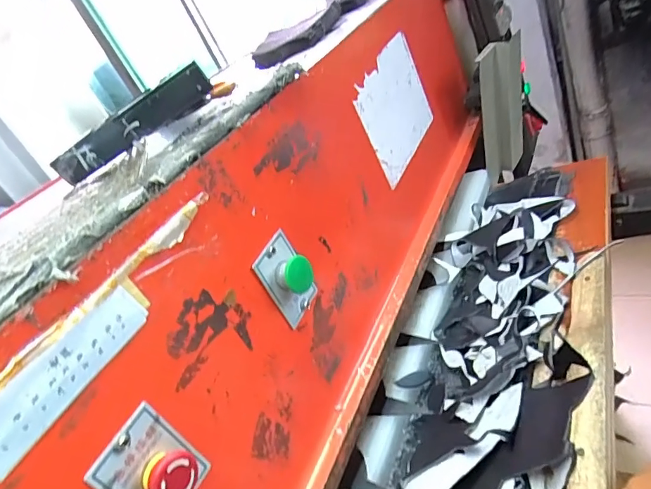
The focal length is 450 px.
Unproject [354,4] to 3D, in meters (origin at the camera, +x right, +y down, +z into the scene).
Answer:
(0.052, -0.435, 0.817)

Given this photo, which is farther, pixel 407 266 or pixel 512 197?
pixel 512 197

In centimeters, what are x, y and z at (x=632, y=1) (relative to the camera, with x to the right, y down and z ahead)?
(100.8, -79.9, 147.9)

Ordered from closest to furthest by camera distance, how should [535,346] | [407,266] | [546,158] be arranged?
[535,346] < [407,266] < [546,158]

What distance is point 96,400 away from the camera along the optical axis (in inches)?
12.28

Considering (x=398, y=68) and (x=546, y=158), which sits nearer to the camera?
(x=398, y=68)

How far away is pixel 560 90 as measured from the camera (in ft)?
6.017

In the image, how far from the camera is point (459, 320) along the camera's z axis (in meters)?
0.674

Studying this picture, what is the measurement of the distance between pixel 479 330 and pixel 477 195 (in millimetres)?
345

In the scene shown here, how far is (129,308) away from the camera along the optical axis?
0.335 metres

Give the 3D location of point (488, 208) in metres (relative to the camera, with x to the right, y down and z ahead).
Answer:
(0.304, -0.068, 0.842)

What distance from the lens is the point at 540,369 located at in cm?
53.7

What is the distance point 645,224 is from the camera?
734mm

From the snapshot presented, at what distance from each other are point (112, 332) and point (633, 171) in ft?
7.300

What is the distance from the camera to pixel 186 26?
227.4cm

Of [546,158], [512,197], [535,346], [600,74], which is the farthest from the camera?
[546,158]

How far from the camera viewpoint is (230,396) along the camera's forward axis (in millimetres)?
407

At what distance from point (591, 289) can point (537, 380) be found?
0.130 metres

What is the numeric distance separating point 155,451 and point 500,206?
0.681 metres

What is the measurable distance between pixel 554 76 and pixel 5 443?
80.32 inches

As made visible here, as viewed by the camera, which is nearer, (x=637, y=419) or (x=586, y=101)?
(x=637, y=419)

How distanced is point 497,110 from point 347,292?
67.9cm

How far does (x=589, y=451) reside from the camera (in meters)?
0.411
